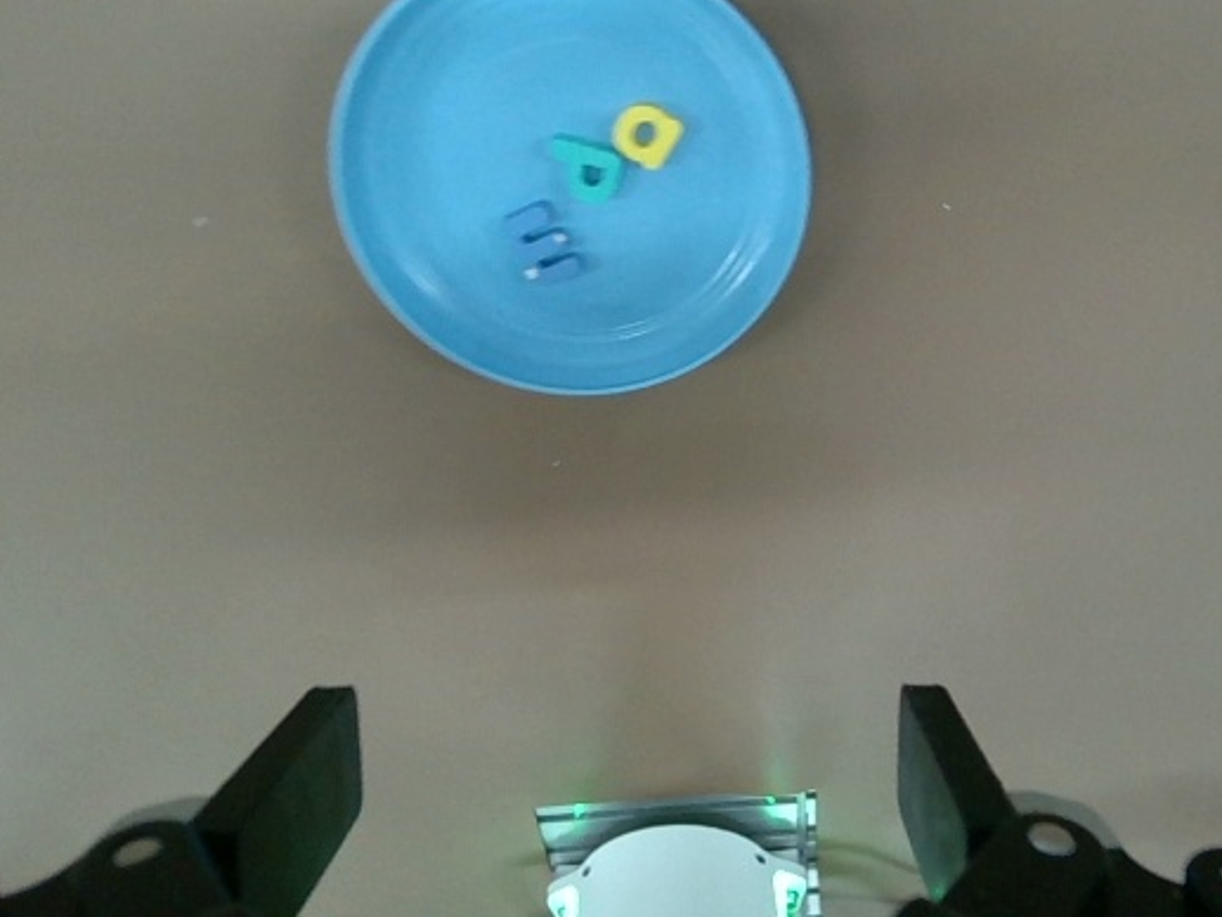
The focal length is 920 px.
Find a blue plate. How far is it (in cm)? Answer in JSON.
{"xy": [528, 41], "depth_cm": 36.8}
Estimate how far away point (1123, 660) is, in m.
0.57
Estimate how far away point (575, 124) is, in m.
0.39
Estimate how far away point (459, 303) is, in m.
0.42
